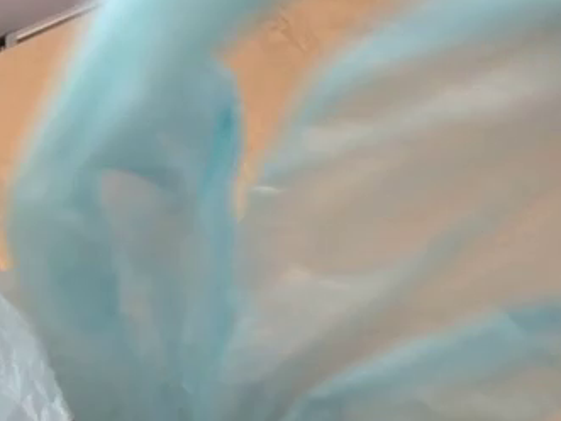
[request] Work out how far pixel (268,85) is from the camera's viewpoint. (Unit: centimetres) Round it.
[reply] 48
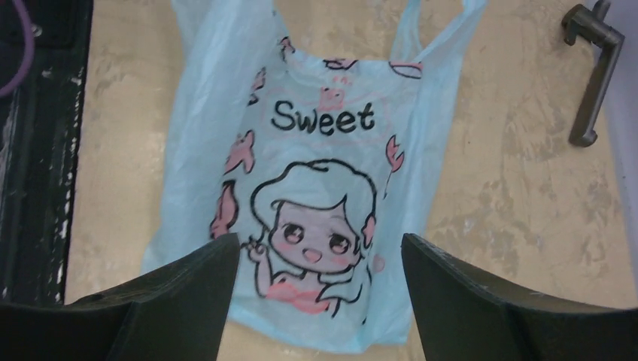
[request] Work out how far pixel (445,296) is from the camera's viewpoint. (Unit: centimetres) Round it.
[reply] 10
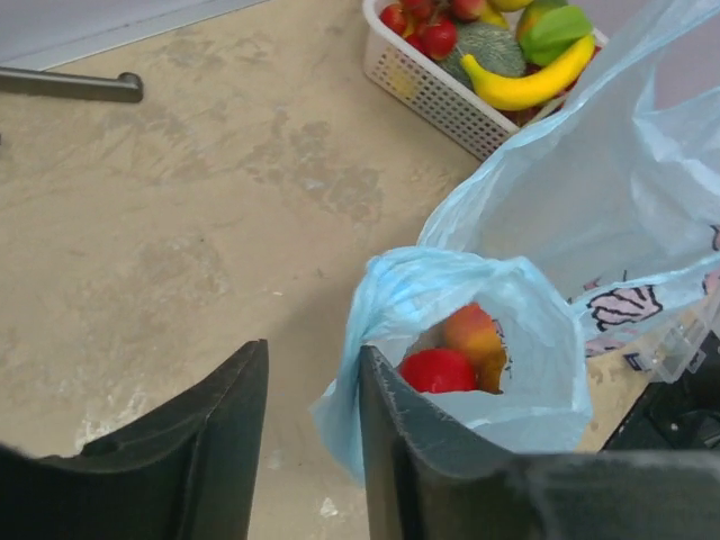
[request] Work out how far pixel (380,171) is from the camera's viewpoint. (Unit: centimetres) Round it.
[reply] 60
